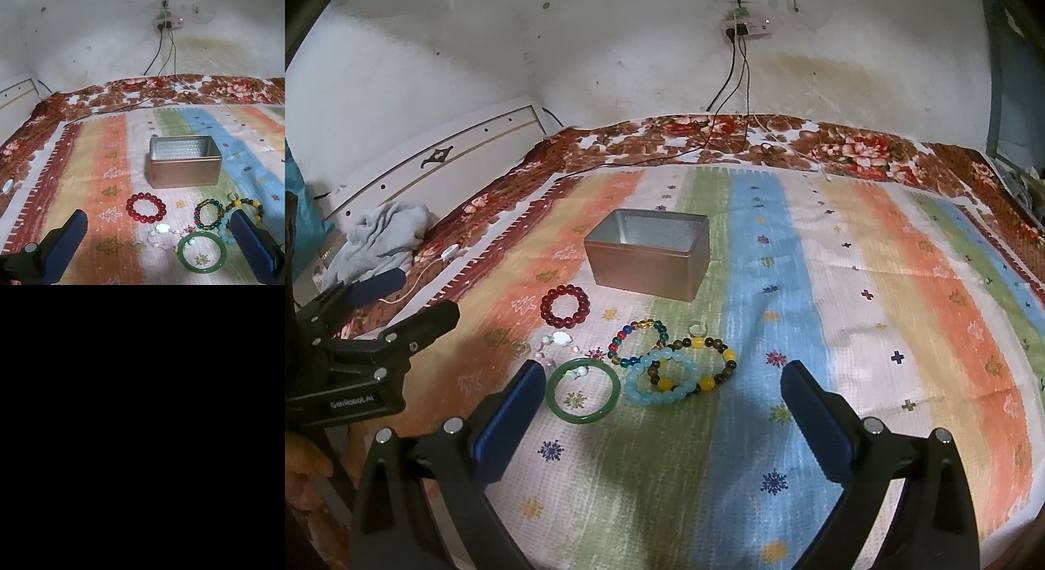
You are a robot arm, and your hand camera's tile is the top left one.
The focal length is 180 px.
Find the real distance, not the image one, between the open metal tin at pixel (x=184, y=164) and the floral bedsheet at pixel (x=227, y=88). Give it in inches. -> Around 34.1 inches.
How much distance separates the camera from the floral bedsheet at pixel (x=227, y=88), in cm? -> Around 96.1 centimeters.
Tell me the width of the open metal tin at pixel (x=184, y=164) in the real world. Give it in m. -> Around 0.147 meters.
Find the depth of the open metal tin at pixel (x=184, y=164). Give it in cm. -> Around 33.4 centimeters.
